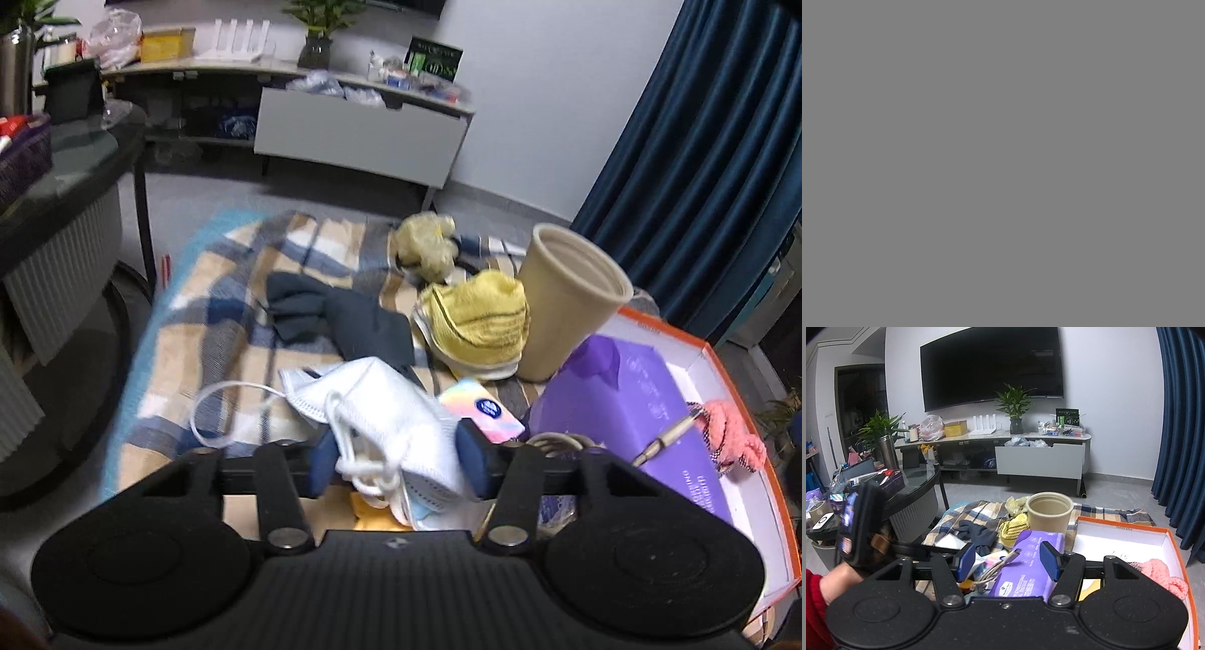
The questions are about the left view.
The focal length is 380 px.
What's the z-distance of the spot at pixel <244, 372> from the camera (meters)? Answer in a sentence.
The spot at pixel <244, 372> lies at roughly 0.23 m from the camera.
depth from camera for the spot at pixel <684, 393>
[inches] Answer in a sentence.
The spot at pixel <684, 393> lies at roughly 14 in from the camera.
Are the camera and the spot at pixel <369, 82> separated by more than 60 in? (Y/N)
N.
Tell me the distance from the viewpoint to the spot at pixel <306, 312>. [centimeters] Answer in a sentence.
The spot at pixel <306, 312> appears at a camera distance of 24 cm.
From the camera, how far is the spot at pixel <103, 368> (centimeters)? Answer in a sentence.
In camera coordinates, the spot at pixel <103, 368> has a depth of 55 cm.
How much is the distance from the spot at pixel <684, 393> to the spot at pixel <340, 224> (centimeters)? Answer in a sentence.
The real-world distance between the spot at pixel <684, 393> and the spot at pixel <340, 224> is approximately 44 cm.
